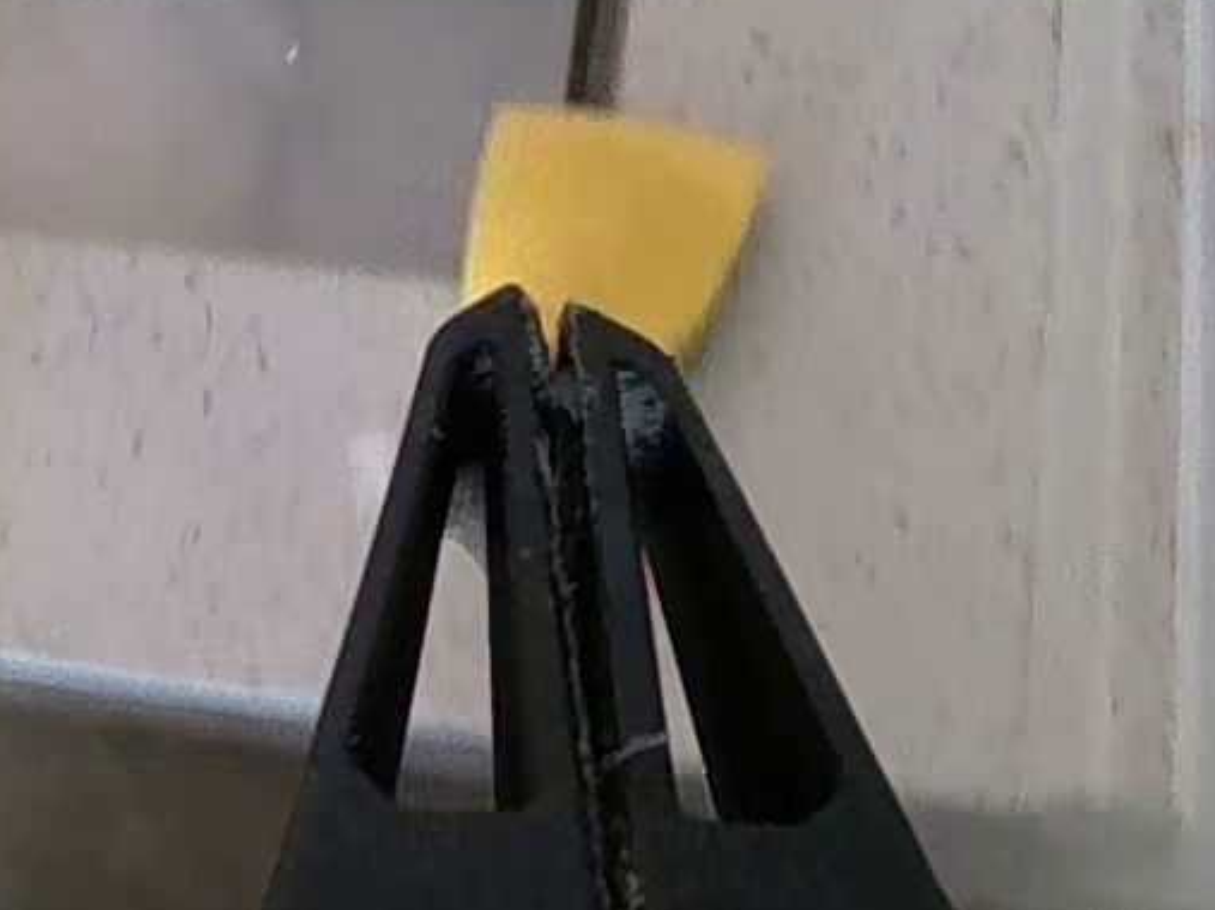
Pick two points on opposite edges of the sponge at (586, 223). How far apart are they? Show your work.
True size ≈ 6.2 cm
Edges: (474, 194), (738, 264)
Apparent size = √((738 - 474)² + (264 - 194)²) = 273 px
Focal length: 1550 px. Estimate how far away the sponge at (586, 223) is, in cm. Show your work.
Depth = focal length × true size / apparent size = 1550 × 6.2 / 273 = 35.2 cm
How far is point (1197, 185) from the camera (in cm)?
32.5
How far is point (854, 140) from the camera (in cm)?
36.3
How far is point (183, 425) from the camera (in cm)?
35.4
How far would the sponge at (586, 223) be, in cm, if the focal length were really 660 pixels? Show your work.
Depth = focal length × true size / apparent size = 660 × 6.2 / 273 = 15.0 cm
